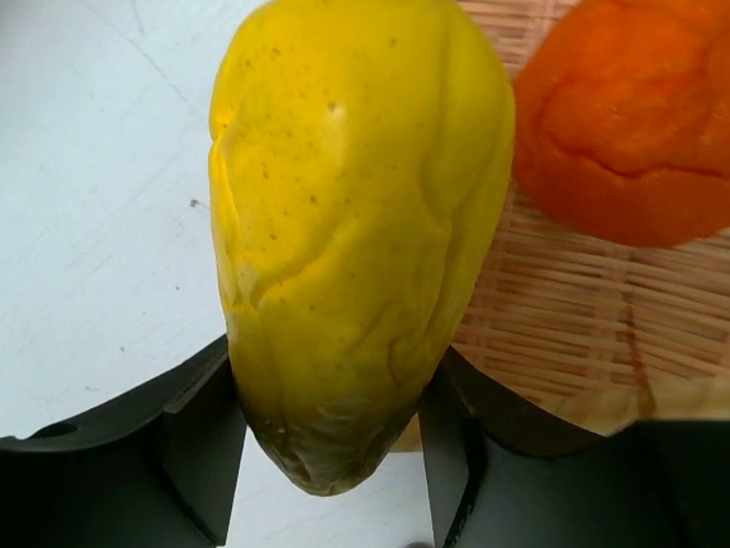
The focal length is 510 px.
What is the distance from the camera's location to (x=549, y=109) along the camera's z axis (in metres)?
0.113

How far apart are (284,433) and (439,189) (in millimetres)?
60

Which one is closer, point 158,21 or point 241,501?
point 158,21

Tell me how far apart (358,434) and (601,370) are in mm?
93

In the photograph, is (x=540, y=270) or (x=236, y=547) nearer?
(x=540, y=270)

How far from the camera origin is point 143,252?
22.0cm

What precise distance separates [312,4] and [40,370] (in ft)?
0.871

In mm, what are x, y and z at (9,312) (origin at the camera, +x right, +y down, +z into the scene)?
(-184, 20, 254)

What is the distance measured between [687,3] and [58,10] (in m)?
0.225

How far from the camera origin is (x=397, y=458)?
0.206m

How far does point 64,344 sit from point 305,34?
0.241 metres

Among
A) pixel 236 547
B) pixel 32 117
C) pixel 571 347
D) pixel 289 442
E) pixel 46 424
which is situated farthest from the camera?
pixel 46 424

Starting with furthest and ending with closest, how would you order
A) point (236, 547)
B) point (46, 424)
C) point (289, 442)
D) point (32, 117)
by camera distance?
point (46, 424) > point (236, 547) > point (32, 117) > point (289, 442)

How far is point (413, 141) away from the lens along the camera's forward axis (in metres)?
0.067

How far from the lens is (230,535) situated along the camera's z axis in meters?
0.243

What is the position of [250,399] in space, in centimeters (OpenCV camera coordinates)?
(-2.4, 2.6, 10.3)

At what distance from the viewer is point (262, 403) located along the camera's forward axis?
10.0 centimetres

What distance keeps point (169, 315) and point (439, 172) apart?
184 millimetres

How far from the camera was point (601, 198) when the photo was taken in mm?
113

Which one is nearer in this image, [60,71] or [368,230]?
[368,230]

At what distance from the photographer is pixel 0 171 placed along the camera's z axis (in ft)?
0.769

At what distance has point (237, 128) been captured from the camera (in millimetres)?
73

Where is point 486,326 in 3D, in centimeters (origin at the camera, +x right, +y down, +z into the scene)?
(4.0, 1.8, 16.8)
